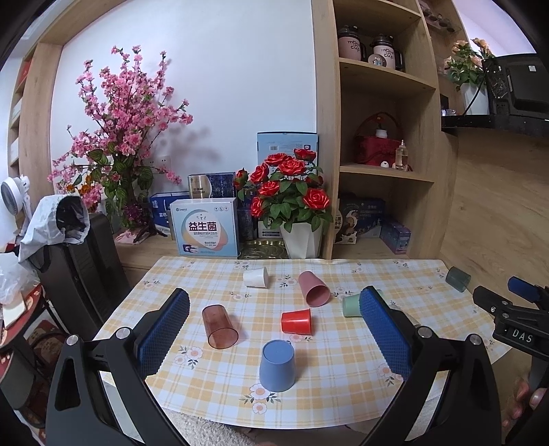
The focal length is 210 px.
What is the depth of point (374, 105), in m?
0.849
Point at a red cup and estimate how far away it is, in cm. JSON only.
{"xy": [296, 323], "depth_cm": 44.8}
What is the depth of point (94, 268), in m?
0.609
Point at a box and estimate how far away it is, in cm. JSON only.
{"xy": [205, 223], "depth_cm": 83.9}
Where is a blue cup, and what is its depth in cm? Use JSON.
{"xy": [277, 369], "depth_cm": 29.6}
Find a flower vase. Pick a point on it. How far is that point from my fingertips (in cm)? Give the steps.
Where the fingertips would meet: at (272, 283), depth ≈ 13.1 cm
Flower vase: at (302, 243), depth ≈ 76.8 cm
Forward = object depth - fingertip depth = 76.8 - 13.1 = 63.7 cm
Right of the fingertips ≈ 10.6 cm
Down from the fingertips ≈ 2.3 cm
Total distance = sqrt(forward^2 + right^2 + down^2) = sqrt(63.7^2 + 10.6^2 + 2.3^2) = 64.6 cm
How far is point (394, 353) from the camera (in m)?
0.068
